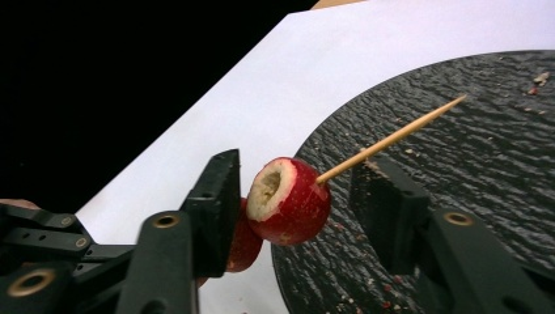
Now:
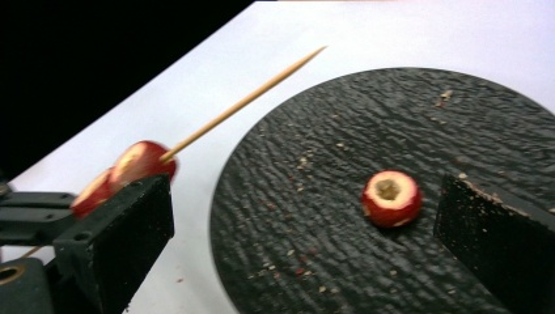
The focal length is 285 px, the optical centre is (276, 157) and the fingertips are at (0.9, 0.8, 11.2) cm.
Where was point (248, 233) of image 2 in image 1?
[316, 260]
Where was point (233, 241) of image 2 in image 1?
[301, 269]
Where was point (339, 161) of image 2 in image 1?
[411, 170]
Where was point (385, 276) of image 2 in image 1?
out of view
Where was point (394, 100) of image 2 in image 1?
[469, 93]
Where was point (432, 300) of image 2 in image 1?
out of view
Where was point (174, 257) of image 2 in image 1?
[237, 289]
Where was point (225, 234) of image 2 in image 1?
[292, 262]
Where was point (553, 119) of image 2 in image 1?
out of view
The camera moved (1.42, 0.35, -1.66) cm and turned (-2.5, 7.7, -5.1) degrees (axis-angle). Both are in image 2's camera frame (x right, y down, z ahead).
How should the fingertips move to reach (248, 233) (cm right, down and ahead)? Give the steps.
Match in image 1: (316, 260)
Lens distortion: small
Corrected for the turn = (316, 260) rotated by (2.5, -7.7, 5.1) degrees = (269, 247)
Parallax in x = 269 - 248 = 21 px
Pixels from centre = 269 - 276 = -7 px
Depth = (focal length * move right - pixels from centre * move ahead) / parallax = (285 * 1.42 - (-7) * (-1.66)) / 21 = (404.7 - 11.62) / 21 = 393.08 / 21 = 18.7 cm
Right of the camera = (x - centre x) * depth / focal length = (248 - 276) * 18.7 / 285 = -1.8 cm
Down from the camera = (y - centre y) * depth / focal length = (233 - 157) * 18.7 / 285 = 5.0 cm
Offset = (right, down, depth) - fingertips = (-1.8, 5.0, 18.7) - (0.9, 0.8, 11.2) = (-2.7, 4.2, 7.5) cm
Is that point where the fingertips would close? no
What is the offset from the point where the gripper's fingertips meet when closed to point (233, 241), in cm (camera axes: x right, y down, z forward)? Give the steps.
Match in image 1: (301, 269)
Lens distortion: small
Corrected for the turn = (301, 269) rotated by (2.5, -7.7, 5.1) degrees = (253, 255)
Parallax in x = 253 - 233 = 20 px
Pixels from centre = 253 - 276 = -23 px
Depth = (focal length * move right - pixels from centre * move ahead) / parallax = (285 * 1.42 - (-23) * (-1.66)) / 20 = (404.7 - 38.18) / 20 = 366.52 / 20 = 18.3 cm
Right of the camera = (x - centre x) * depth / focal length = (233 - 276) * 18.3 / 285 = -2.8 cm
Down from the camera = (y - centre y) * depth / focal length = (241 - 157) * 18.3 / 285 = 5.4 cm
Offset = (right, down, depth) - fingertips = (-2.8, 5.4, 18.3) - (0.9, 0.8, 11.2) = (-3.7, 4.6, 7.1) cm
Is that point where the fingertips would close? no
